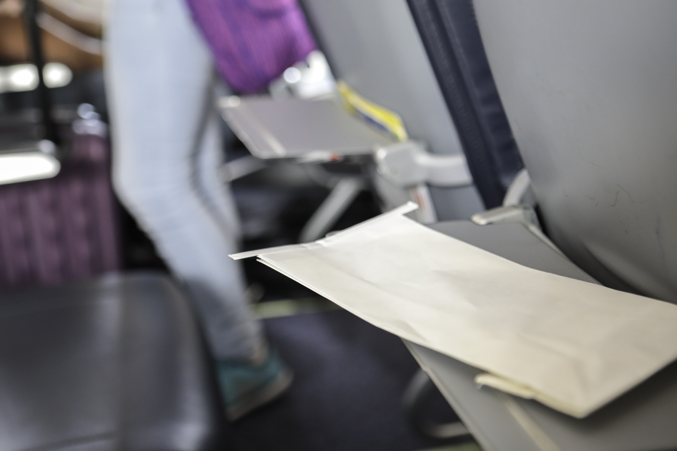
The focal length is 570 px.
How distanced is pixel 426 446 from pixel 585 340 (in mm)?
978

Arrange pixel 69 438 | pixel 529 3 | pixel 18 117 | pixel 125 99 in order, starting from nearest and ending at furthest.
pixel 529 3
pixel 69 438
pixel 125 99
pixel 18 117

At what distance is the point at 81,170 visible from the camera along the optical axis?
1.39 meters

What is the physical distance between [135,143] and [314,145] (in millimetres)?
527

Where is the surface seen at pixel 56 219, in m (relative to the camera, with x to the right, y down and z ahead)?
(-0.70, -0.02, 1.40)

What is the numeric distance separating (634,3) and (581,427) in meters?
0.23

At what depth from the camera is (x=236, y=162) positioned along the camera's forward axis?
2.69 metres

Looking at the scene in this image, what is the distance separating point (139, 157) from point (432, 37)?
701mm

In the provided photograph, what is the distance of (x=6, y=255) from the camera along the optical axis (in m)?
1.38

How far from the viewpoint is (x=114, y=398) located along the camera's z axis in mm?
704

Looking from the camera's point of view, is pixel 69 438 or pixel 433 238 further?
pixel 69 438

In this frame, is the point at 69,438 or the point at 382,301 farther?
the point at 69,438

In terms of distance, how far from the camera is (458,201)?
72 cm

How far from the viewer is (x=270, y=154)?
0.61 m

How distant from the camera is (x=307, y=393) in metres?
1.38

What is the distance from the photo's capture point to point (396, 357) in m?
1.50

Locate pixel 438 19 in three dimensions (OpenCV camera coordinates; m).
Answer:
(0.10, -0.20, 0.55)

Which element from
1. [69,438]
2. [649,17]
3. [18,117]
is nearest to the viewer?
[649,17]

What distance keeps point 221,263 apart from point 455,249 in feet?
2.75

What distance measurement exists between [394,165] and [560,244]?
0.23 meters

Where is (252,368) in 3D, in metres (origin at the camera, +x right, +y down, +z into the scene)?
(-0.20, 0.33, 1.29)

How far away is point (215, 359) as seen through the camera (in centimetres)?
125

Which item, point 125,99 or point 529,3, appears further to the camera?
point 125,99
